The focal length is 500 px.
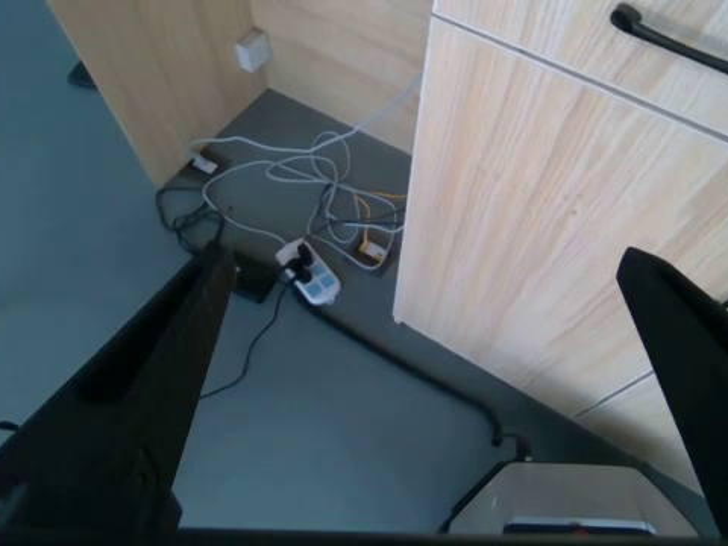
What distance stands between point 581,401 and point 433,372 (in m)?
0.295

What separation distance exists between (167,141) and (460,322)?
80.0 centimetres

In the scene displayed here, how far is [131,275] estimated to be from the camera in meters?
1.153

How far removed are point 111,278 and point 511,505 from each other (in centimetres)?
93.8

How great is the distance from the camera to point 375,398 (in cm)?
103.2

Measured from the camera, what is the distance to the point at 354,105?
1.270 metres

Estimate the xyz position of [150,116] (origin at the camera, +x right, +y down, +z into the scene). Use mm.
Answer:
(-461, -343, 1144)

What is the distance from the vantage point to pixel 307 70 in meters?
1.271

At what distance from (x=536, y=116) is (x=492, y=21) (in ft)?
0.328

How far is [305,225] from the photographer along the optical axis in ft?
3.956

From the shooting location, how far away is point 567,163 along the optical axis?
0.518m

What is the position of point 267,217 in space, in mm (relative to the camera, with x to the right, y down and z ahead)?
(-222, -130, 1217)

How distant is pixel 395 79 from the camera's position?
1136mm

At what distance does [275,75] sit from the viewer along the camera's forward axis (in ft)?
4.425

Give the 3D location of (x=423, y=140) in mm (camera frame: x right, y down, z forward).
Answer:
(74, -159, 607)

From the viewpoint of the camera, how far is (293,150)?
4.275 ft

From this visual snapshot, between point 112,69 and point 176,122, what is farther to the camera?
point 176,122

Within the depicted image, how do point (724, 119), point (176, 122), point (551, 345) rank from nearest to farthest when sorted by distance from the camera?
point (724, 119) < point (551, 345) < point (176, 122)

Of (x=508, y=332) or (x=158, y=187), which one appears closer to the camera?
(x=508, y=332)

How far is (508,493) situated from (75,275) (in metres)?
0.996

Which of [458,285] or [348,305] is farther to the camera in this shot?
[348,305]

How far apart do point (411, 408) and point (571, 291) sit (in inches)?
18.30

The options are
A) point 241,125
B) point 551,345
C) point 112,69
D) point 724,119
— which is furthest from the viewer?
point 241,125
